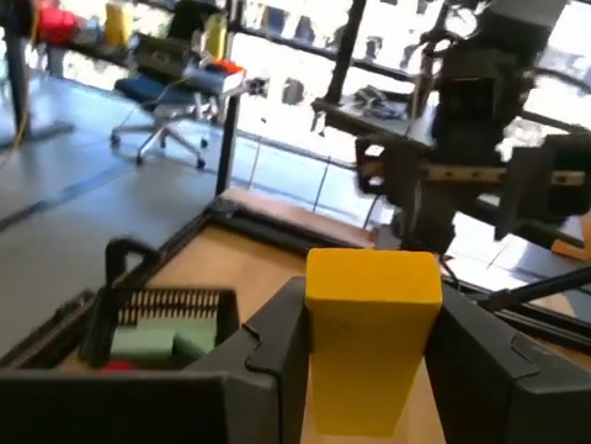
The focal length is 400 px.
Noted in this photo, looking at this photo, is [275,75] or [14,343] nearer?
[14,343]

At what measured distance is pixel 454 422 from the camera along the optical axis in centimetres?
7.7

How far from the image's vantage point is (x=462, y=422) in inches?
2.91

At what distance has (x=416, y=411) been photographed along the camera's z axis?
48.2cm

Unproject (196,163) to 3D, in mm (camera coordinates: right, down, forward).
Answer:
(-755, -450, 3144)

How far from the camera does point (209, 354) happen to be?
0.215 feet

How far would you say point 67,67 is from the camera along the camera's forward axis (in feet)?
12.138

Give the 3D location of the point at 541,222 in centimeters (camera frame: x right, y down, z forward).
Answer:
(19.4, 0.0, 29.7)

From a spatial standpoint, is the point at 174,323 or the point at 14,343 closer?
the point at 174,323

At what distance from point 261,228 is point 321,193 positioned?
2.242 m

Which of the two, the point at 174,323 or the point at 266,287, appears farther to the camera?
the point at 266,287

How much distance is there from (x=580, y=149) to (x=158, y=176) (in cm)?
282.5

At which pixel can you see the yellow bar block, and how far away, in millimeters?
(373, 323), 88 millimeters

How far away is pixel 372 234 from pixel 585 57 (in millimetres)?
3194

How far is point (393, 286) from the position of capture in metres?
0.085

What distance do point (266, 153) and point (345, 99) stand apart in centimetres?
220.4

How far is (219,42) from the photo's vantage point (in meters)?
2.332

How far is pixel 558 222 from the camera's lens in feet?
0.986
